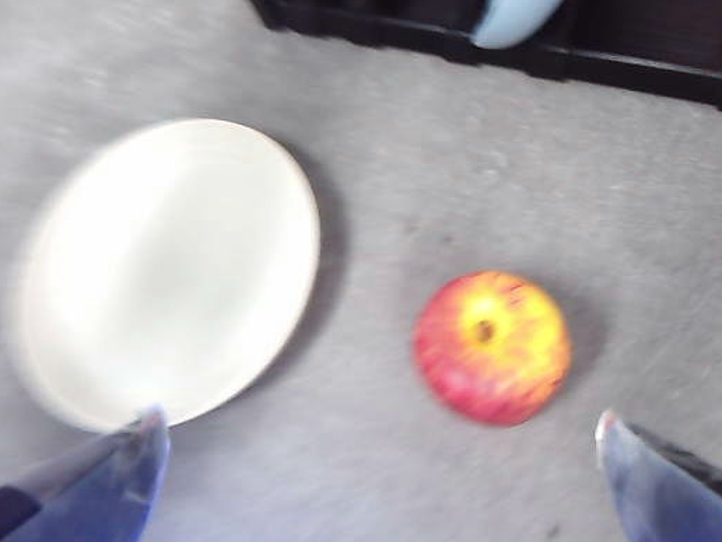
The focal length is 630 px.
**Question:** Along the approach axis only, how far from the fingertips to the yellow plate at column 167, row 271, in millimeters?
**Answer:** Roughly 275 millimeters.

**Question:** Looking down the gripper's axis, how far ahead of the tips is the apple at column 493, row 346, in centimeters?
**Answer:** 13.6 centimeters more.

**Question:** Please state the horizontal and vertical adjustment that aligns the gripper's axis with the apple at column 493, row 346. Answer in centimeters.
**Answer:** The alignment correction needed for the apple at column 493, row 346 in the tool frame is 4.7 centimeters to the right and 4.3 centimeters down.

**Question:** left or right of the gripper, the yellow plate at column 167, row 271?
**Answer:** From what I can see, left.

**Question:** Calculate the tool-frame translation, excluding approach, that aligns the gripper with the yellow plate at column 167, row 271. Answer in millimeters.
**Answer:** It's 142 millimeters to the left and 53 millimeters down.

